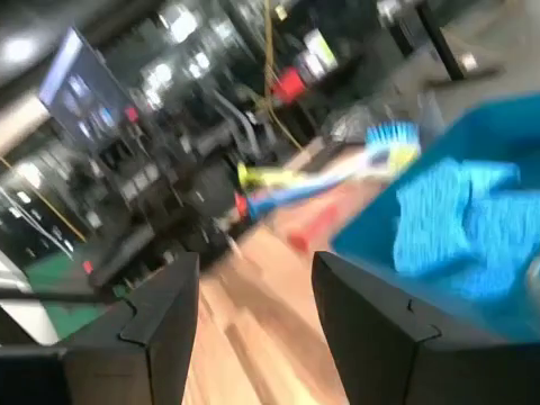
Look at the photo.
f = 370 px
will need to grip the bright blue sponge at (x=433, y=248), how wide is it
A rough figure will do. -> roughly 6 cm
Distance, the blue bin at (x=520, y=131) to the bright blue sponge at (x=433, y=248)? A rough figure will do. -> Roughly 20 cm in a straight line.
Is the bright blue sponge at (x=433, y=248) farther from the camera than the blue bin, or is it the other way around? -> The blue bin is more distant.
